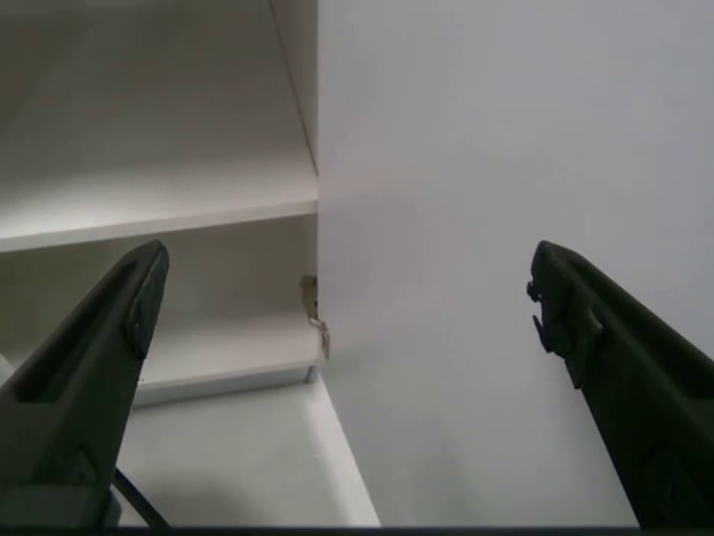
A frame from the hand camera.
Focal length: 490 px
Prompt: Estimate how far the spot at 24,191 lies from the spot at 217,183 in the physical scene.
Response: roughly 16.9 cm

Prompt: For the log: distance between the spot at 85,451 and the spot at 200,325?
Response: 57.3 cm or so.

Prompt: Compute the depth difference, the spot at 377,398 minus the spot at 85,451.
Response: 34.3 cm behind.

Prompt: the spot at 322,206 or the spot at 200,325 nearer to camera
Response: The spot at 322,206 is nearer.

Prompt: So how far away from us is the spot at 347,453 in this picture?
Response: I'd say 64.7 cm.

Prompt: What's the range from the camera to the spot at 24,191?
Response: Close to 39.6 cm.

Prompt: What's the range from the camera to the spot at 217,183?
Response: About 41.2 cm from the camera.

Prompt: What's the straight distance from the spot at 322,206 over to the spot at 377,398?
Response: I'd say 17.3 cm.

